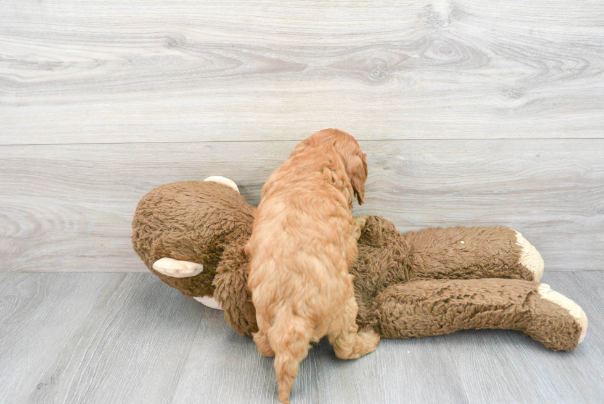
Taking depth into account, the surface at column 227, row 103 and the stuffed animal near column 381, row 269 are 34.7 cm apart.
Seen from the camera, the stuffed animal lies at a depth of 74.8 cm.
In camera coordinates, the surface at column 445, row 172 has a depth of 83.1 cm.
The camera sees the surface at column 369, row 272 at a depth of 74.4 cm.
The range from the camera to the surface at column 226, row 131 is 81.9 cm.
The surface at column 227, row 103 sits 80.3 cm from the camera.
